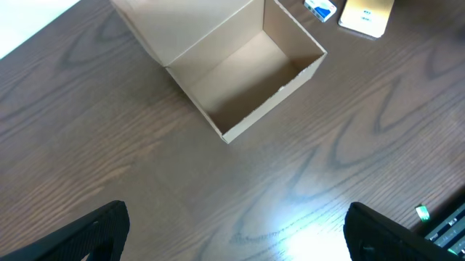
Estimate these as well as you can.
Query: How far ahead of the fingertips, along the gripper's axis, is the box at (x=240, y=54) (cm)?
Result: 39.1 cm
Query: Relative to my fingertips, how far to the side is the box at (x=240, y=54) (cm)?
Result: 1.1 cm to the right
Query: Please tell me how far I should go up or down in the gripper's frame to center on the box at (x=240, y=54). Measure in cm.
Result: 0.5 cm up
